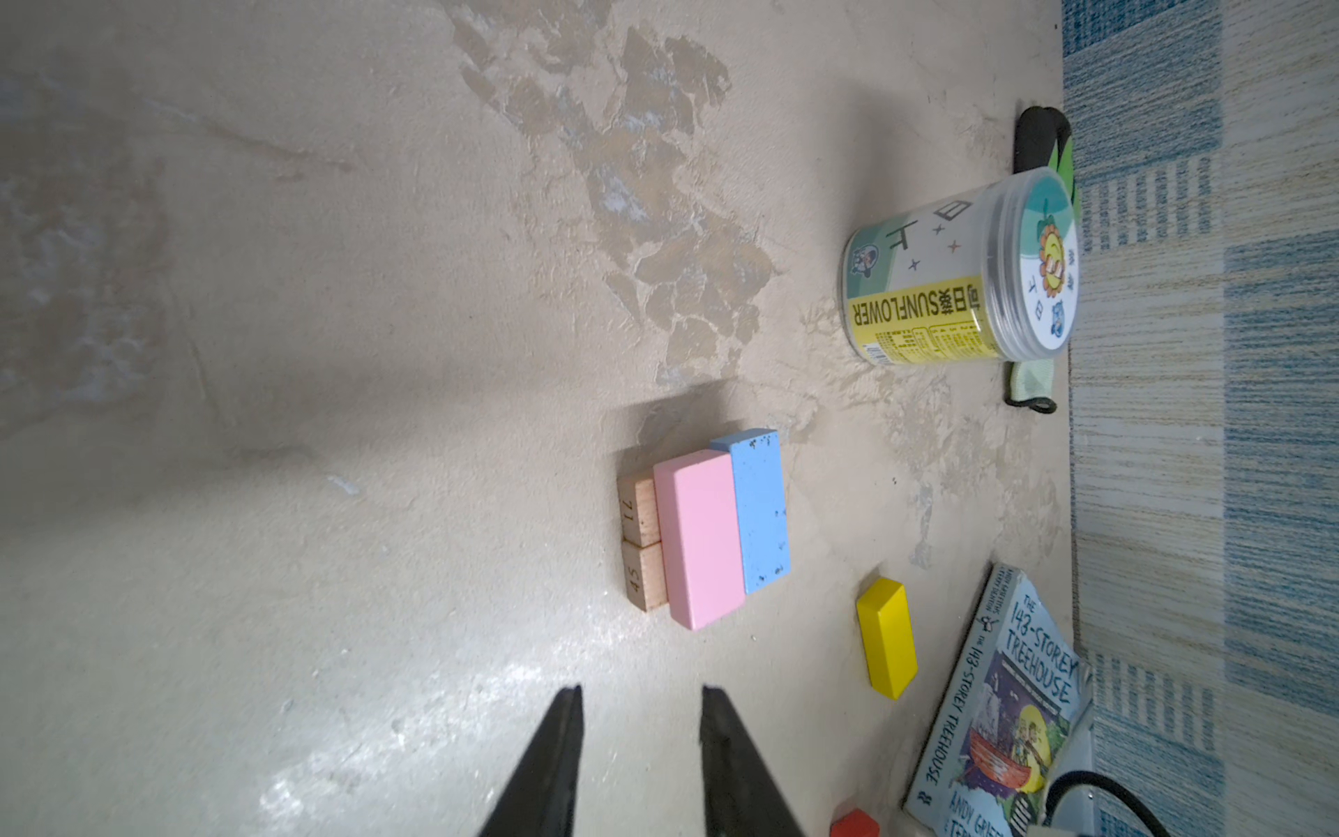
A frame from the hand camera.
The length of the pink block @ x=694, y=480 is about 6.3 cm.
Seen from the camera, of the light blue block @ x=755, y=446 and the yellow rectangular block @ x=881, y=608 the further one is the yellow rectangular block.
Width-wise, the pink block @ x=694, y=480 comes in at 3.2 cm.
